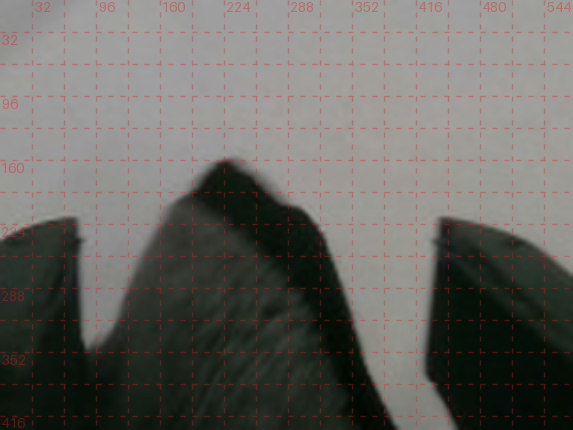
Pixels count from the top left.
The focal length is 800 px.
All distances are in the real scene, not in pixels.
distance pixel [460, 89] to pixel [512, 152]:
2.0 cm.
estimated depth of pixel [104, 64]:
17.9 cm.
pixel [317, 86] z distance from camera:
19.0 cm.
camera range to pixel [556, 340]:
7.9 cm.
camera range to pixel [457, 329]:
9.7 cm.
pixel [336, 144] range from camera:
18.3 cm.
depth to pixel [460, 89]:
19.9 cm.
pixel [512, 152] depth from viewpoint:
19.3 cm.
